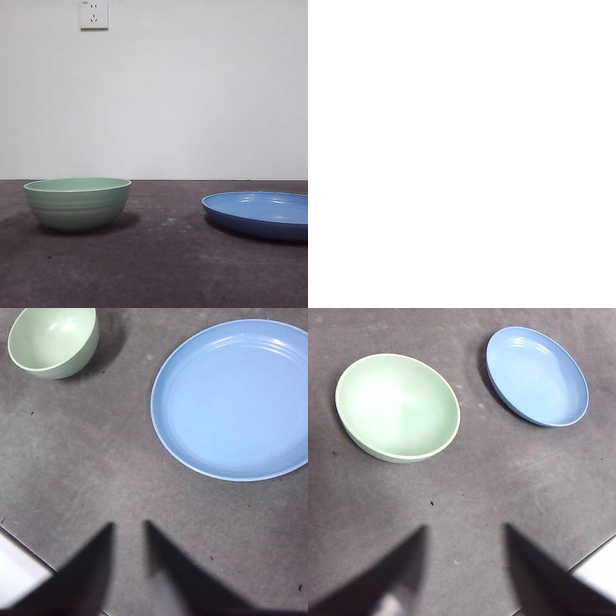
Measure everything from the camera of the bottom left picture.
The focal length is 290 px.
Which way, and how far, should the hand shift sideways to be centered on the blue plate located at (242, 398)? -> Right by 13.4 cm
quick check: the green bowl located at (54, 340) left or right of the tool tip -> Left
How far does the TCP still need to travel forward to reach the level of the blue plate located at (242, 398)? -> 24.2 cm
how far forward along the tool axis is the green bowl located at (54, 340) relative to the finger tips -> 38.2 cm
